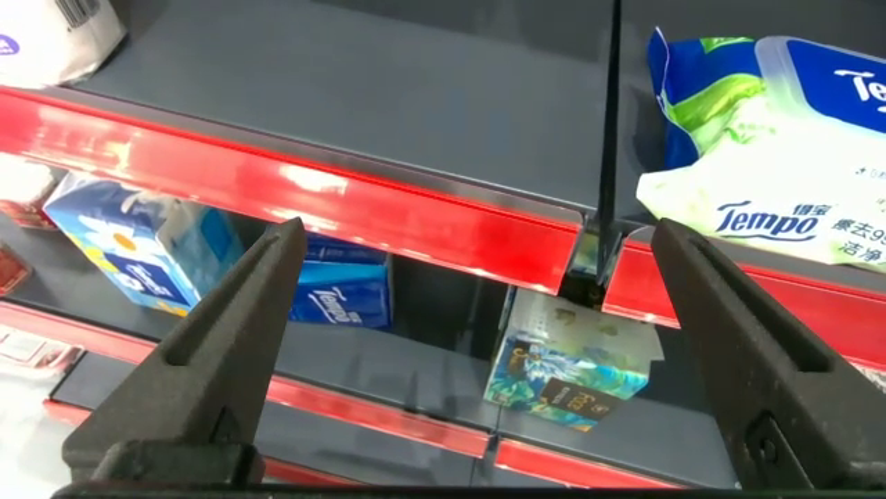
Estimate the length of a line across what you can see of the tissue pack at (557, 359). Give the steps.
Real size ≈ 14.1 cm
Endpoints: (501, 343), (644, 386)
Apparent size = √((644 - 501)² + (386 - 343)²) = 149 px
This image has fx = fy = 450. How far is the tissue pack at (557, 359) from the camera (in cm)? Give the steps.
Distance = focal length · real size / apparent size = 450 · 14.1 / 149 = 42.6 cm
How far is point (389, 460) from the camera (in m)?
0.60
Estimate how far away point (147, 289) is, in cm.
57.2
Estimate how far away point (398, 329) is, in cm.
64.4
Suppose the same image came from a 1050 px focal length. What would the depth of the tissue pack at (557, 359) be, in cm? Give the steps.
Distance = focal length · real size / apparent size = 1050 · 14.1 / 149 = 99.4 cm
